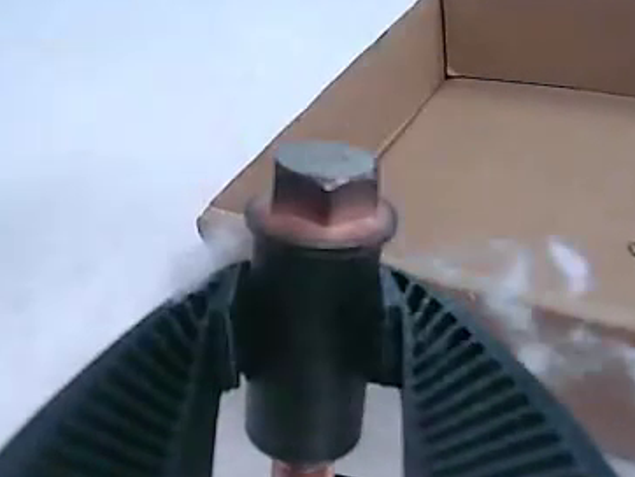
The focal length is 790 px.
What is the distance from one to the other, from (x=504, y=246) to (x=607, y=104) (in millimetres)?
81

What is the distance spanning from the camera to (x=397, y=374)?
0.119 m

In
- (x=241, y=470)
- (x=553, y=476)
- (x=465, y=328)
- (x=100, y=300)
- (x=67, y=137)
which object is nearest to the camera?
(x=553, y=476)

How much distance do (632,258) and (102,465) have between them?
0.558ft

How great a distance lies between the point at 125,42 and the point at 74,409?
34.8cm

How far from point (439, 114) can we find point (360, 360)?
0.598 feet

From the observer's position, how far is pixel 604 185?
0.244m

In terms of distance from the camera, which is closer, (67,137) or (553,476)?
(553,476)

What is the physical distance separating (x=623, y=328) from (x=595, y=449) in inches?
2.25

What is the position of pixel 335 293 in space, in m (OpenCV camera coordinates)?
(0.003, 0.008, 0.116)

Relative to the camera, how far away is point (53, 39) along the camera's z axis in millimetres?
436

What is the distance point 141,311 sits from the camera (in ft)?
0.803

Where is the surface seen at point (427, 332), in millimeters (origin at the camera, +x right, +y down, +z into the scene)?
(15, 13, 111)

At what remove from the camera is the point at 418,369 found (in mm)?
105

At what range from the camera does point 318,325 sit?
118 mm

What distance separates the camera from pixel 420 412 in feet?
0.321

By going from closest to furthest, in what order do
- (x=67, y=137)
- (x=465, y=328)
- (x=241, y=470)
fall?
1. (x=465, y=328)
2. (x=241, y=470)
3. (x=67, y=137)

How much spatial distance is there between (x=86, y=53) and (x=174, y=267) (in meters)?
0.200

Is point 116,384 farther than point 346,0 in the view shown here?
No

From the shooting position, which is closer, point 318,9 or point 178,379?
point 178,379

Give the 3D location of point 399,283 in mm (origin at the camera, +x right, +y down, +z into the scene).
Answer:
(13, 7, 127)

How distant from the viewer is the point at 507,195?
248 mm

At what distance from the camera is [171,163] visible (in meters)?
0.309
